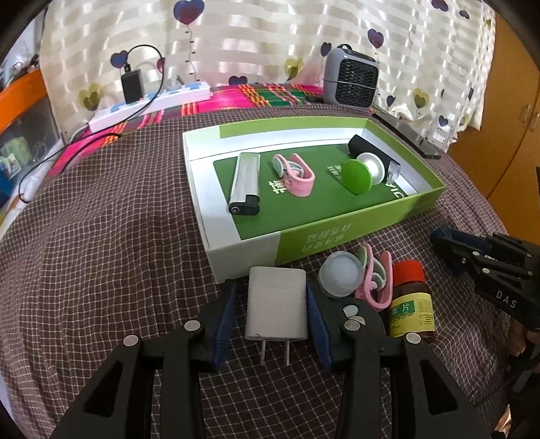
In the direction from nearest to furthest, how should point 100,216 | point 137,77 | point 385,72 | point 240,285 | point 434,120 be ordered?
point 240,285 < point 100,216 < point 137,77 < point 385,72 < point 434,120

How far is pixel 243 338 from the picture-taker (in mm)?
104

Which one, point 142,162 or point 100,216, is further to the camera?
point 142,162

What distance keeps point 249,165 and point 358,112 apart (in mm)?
320

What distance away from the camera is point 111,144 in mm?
194

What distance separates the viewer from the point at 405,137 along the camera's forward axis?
12.37 inches

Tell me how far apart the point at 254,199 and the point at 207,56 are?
416 millimetres

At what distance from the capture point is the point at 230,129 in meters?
0.20

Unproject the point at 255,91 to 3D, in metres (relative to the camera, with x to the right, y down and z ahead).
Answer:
(-0.031, -0.274, 0.392)

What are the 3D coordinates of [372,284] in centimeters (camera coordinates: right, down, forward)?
(6.4, 4.0, 11.5)

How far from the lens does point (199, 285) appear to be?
12.1cm

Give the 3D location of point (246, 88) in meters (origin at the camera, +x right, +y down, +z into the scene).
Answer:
(-0.052, -0.297, 0.407)

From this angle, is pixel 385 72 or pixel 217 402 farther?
pixel 385 72

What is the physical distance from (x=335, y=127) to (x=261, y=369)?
26.4cm

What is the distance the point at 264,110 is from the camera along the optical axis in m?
0.31

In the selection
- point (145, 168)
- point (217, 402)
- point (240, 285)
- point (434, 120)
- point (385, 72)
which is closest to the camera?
point (217, 402)

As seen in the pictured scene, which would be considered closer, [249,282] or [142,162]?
[249,282]

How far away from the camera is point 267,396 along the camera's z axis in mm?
82

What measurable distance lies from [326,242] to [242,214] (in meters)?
0.06

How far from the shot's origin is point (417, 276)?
106 millimetres

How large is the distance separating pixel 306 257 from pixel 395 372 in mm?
95

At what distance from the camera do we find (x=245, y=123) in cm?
20.0

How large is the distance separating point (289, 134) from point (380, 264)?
0.561 ft
